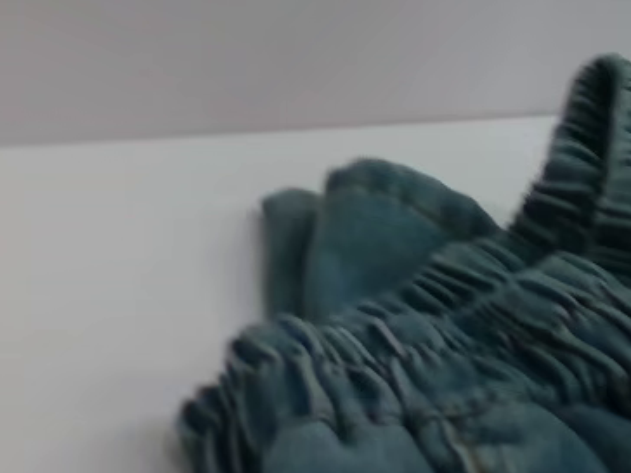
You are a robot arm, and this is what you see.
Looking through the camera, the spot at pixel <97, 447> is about 25 cm away.
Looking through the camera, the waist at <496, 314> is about 27 cm away.
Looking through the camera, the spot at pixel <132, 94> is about 38 cm away.
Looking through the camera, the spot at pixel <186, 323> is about 30 cm away.
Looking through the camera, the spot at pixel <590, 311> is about 27 cm away.
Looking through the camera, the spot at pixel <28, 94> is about 36 cm away.
